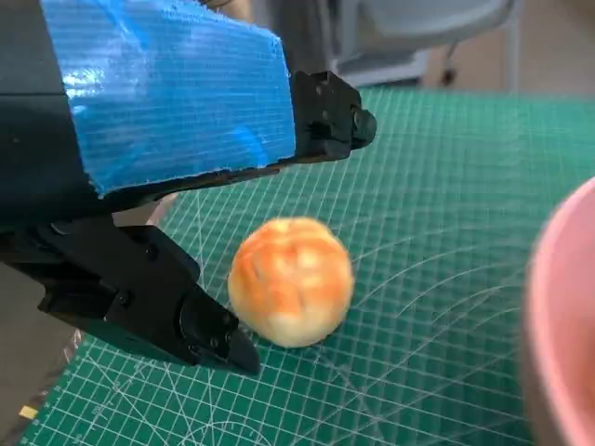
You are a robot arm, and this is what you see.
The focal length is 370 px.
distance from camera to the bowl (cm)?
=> 15.0 cm
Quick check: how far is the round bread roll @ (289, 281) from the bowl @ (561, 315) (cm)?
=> 12.2 cm
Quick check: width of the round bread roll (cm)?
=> 7.6 cm
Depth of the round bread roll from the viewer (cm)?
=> 19.3 cm
